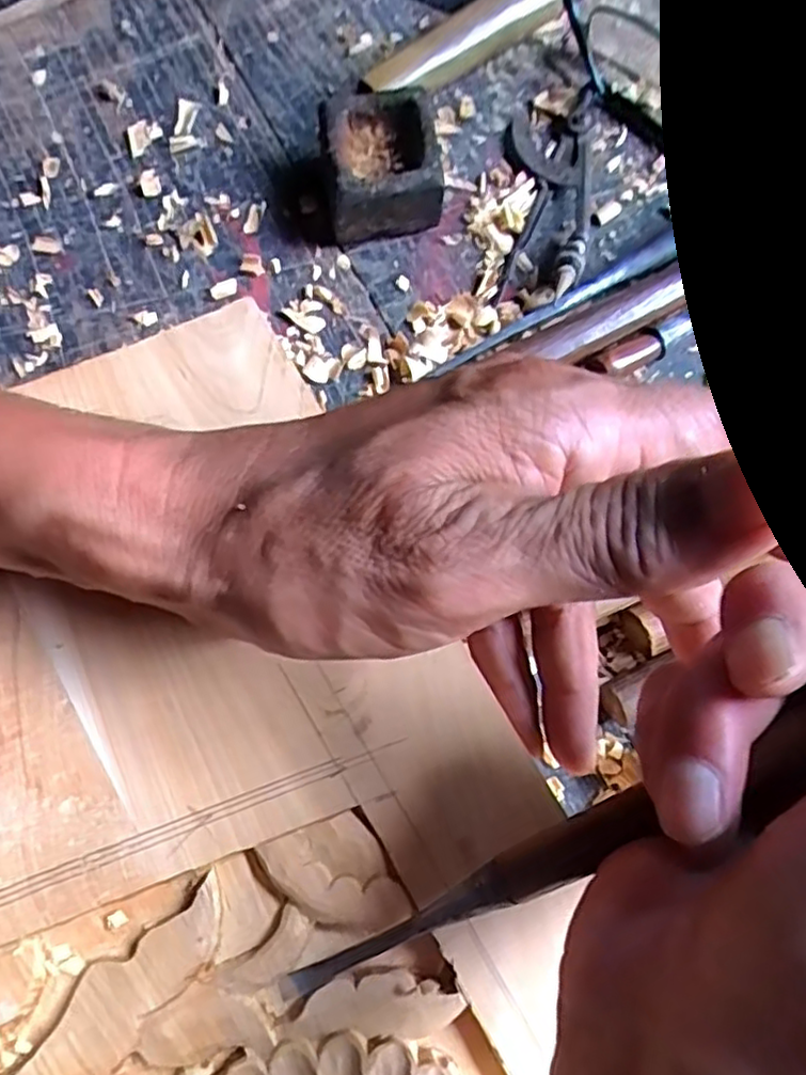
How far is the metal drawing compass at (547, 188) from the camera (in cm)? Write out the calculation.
Edges: (583, 87), (573, 287)
Real size: about 8.4 cm
Size in the image = sqrt((583 - 573)^2 + (287 - 87)^2) = 200 px
Focal length: about 720 px
Distance from the camera = focal length * real size / size in the image = 720 * 8.4 / 200 = 30.2 cm
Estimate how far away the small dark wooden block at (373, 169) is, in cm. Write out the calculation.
Edges: (380, 93), (380, 239)
Real size: about 6.1 cm
Size in the image = 239 - 93 = 146 px
Distance from the camera = focal length * real size / size in the image = 720 * 6.1 / 146 = 30.1 cm
